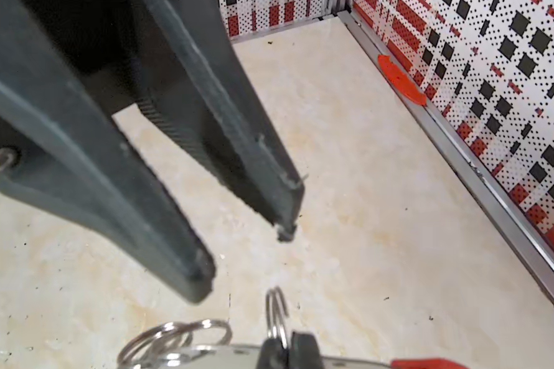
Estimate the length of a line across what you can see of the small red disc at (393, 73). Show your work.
Physical size: about 10.9 cm
Edge pixels: (377, 56), (422, 106)
Apparent size = sqrt((422 - 377)^2 + (106 - 56)^2) = 67 px
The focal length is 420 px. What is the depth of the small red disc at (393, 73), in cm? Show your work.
Depth = focal length * physical size / apparent size = 420 * 10.9 / 67 = 68.3 cm
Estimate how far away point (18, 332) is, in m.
0.42
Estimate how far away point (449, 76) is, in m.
0.61
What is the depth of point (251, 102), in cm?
9.1
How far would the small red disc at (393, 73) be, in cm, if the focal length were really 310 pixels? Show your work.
Depth = focal length * physical size / apparent size = 310 * 10.9 / 67 = 50.4 cm
